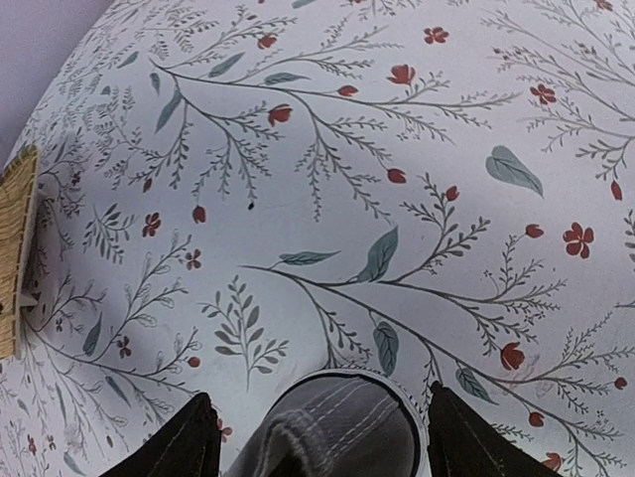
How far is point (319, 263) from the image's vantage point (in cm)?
15.6

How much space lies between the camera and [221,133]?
7.84 inches

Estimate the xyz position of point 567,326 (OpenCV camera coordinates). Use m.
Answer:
(0.106, 0.039, 0.114)

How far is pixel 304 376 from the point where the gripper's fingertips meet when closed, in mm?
52

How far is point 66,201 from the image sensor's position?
242 millimetres

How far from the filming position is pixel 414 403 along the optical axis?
0.126 m

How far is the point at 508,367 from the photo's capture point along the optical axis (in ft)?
0.388

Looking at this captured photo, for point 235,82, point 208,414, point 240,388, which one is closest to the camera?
point 208,414

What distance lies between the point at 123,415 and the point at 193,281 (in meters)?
0.103

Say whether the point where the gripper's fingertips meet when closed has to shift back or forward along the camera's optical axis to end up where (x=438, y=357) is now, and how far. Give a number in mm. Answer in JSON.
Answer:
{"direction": "forward", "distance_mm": 36}

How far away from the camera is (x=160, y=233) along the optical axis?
0.192m

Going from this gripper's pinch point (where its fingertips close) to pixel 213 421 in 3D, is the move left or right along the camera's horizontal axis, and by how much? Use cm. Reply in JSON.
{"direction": "left", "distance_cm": 3.0}

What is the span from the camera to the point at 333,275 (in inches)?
6.01

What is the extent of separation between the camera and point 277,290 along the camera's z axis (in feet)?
0.521

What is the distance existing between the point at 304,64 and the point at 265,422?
202 mm

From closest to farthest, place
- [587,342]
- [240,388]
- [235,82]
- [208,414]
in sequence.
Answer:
[208,414] → [587,342] → [240,388] → [235,82]

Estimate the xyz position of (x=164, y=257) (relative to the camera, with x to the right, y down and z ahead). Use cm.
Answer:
(-9.2, 1.3, 18.6)

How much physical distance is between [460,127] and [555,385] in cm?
12.8

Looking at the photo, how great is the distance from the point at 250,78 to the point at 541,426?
0.832 ft

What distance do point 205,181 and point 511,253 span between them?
0.168m

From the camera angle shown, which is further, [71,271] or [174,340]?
[71,271]

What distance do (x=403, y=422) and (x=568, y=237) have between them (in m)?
0.108

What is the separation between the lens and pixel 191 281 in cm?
17.5

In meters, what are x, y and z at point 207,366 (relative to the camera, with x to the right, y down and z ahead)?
(-0.057, 0.067, 0.159)

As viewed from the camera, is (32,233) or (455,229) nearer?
(455,229)

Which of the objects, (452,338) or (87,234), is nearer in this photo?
(452,338)

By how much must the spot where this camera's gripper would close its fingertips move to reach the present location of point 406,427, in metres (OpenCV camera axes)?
(0.034, 0.025, 0.025)
